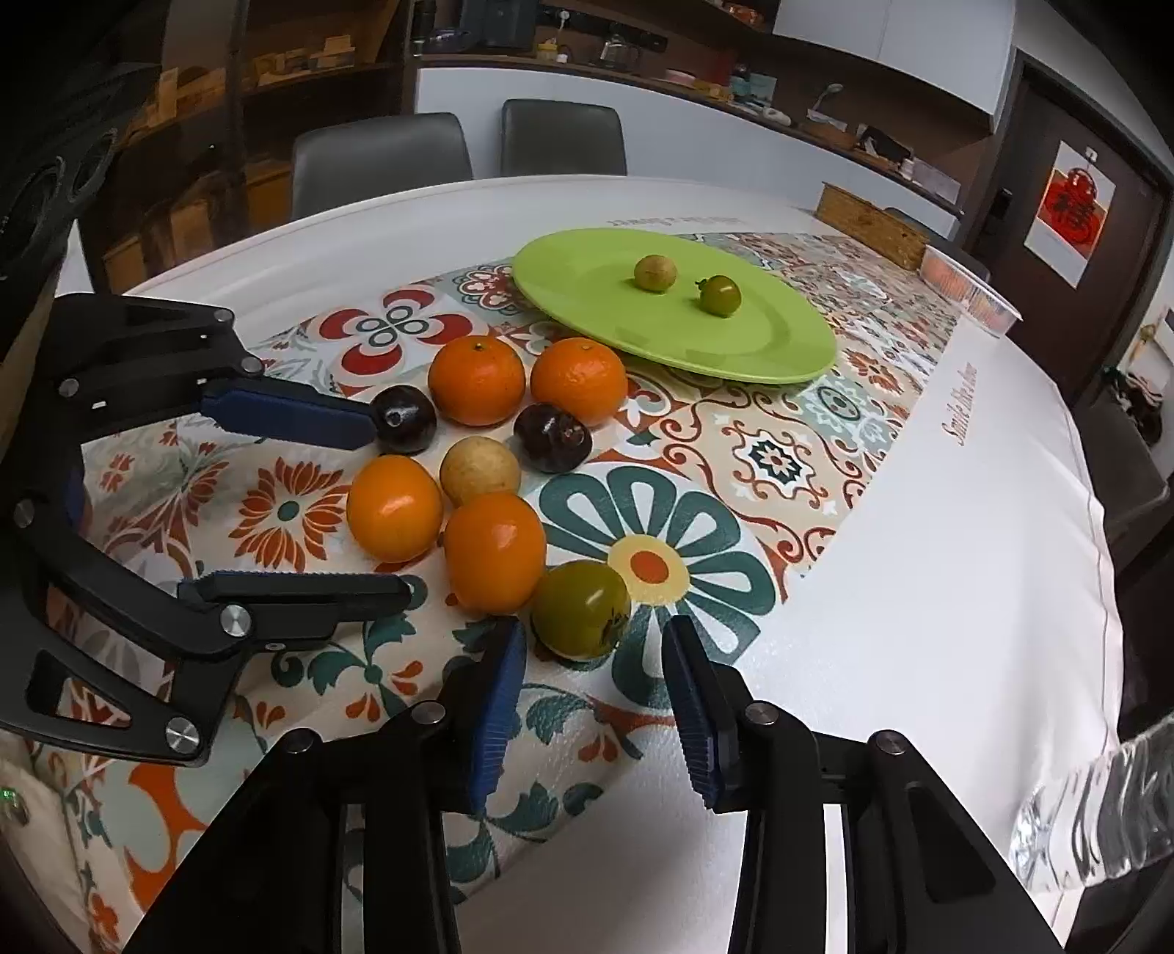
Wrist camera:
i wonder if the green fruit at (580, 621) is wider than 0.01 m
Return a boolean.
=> true
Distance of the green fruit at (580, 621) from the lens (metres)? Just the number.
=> 0.113
